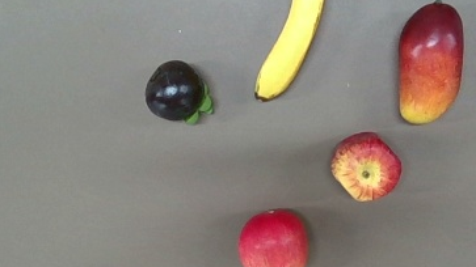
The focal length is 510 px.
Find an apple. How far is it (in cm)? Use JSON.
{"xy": [365, 165], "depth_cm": 50.7}
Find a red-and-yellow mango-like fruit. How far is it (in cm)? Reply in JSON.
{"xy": [433, 32], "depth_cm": 47.9}
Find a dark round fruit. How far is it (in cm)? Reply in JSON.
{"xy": [176, 87], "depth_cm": 50.9}
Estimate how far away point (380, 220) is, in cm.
57.9
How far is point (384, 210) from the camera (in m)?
0.576
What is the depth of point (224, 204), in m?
0.587
